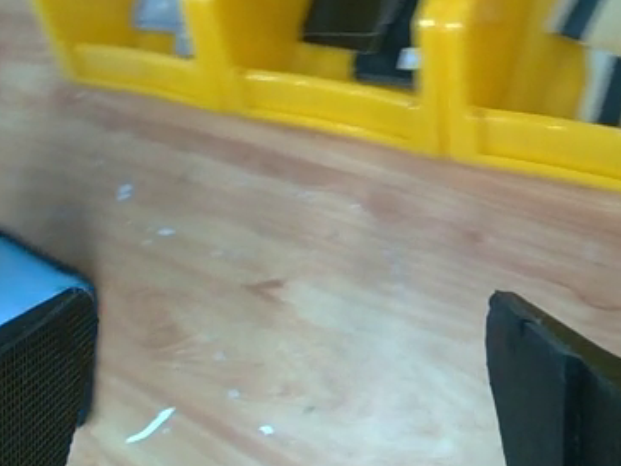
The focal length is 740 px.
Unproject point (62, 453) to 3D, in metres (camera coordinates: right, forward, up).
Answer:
(-0.044, 0.131, -0.039)

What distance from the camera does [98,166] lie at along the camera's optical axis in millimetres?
450

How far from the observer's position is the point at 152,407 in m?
0.40

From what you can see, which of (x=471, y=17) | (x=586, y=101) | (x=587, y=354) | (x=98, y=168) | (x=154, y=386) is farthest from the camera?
(x=98, y=168)

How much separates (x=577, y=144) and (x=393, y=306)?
0.12 metres

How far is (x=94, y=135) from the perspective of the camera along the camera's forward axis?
0.46 m

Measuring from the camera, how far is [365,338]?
35.3cm

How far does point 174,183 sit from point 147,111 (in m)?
0.05

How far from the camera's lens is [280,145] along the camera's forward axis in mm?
393

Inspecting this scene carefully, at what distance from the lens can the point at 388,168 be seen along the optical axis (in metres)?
0.36

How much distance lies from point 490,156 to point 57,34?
253 mm

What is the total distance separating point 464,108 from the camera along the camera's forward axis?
296 millimetres

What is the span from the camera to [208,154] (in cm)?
41.3

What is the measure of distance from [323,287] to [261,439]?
8.1 cm

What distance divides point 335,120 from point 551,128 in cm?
10.1

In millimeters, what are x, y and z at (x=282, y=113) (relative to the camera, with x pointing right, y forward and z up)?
(-13, 357, 58)

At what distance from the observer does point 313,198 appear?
0.38m

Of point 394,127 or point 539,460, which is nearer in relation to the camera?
point 539,460

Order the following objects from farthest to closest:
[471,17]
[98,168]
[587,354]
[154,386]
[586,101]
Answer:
[98,168] → [154,386] → [586,101] → [471,17] → [587,354]

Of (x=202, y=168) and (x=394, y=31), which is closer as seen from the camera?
(x=394, y=31)

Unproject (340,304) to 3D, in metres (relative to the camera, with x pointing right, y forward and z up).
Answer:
(0.015, 0.362, -0.035)

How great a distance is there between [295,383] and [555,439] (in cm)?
26.6

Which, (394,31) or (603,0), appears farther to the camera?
(394,31)
